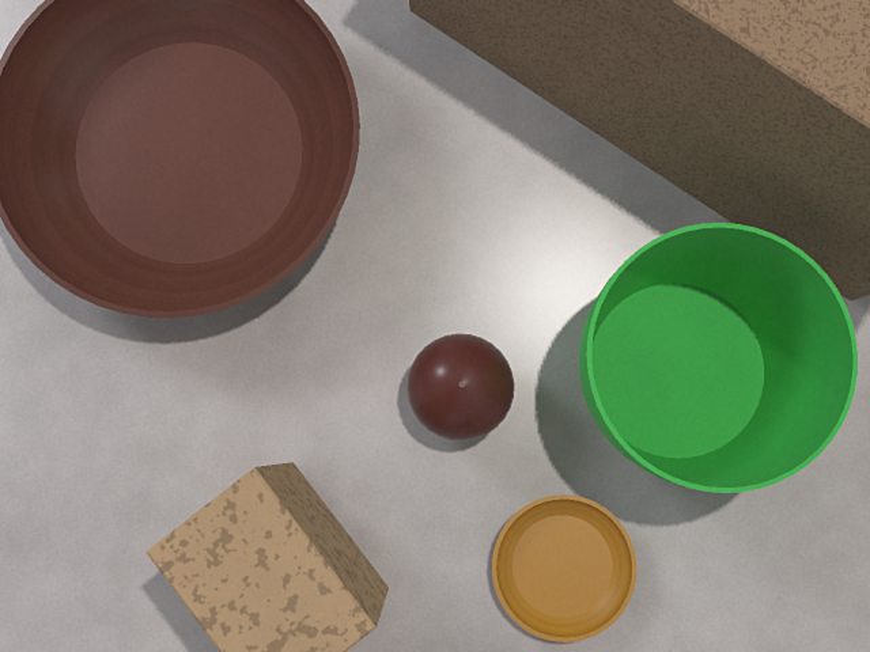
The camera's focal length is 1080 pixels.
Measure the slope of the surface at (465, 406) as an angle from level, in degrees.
24 degrees
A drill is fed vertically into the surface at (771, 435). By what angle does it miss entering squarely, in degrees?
80 degrees
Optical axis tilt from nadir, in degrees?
6 degrees
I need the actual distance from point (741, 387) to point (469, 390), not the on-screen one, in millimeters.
111 millimetres
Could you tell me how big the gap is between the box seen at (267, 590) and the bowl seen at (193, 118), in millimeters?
59 millimetres
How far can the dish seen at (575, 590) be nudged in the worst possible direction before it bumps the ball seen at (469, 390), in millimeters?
32 millimetres
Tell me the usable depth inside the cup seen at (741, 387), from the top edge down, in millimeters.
67 millimetres
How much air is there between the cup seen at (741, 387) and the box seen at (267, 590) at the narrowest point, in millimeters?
94 millimetres
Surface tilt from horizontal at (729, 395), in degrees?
0 degrees
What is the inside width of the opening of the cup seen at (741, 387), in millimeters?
84 millimetres
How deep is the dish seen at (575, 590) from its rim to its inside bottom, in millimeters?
7 millimetres
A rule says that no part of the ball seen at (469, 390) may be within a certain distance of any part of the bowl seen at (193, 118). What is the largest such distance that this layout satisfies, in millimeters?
54 millimetres
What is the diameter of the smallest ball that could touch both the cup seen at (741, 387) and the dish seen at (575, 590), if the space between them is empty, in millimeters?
23 millimetres
